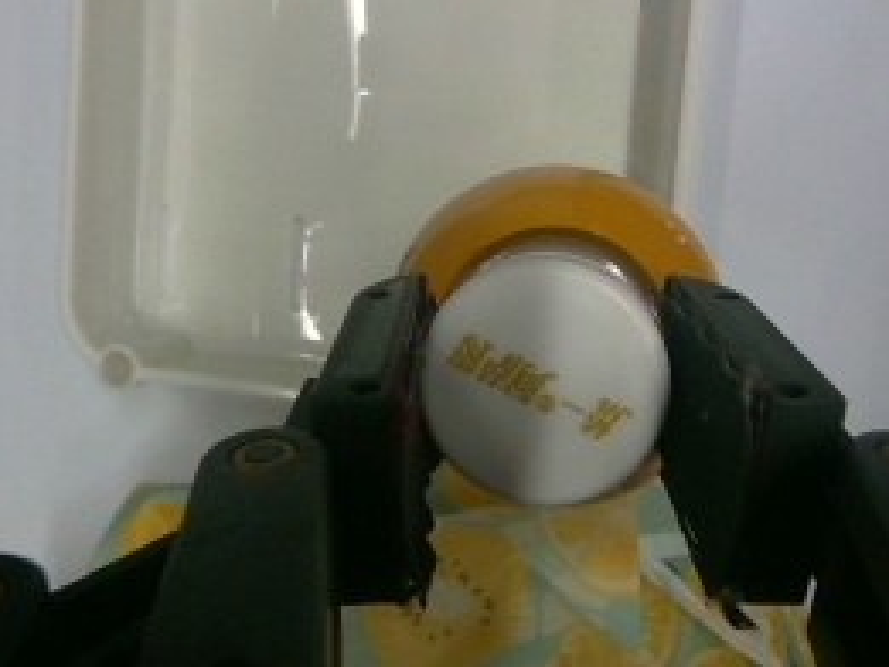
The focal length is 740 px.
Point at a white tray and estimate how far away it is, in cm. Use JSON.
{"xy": [338, 59], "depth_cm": 26.9}
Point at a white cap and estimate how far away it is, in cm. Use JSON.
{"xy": [543, 372], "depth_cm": 9.1}
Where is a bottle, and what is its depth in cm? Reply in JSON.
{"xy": [509, 406], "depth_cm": 9.2}
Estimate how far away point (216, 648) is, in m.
0.05
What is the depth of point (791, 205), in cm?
25.5
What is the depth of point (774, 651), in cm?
23.8
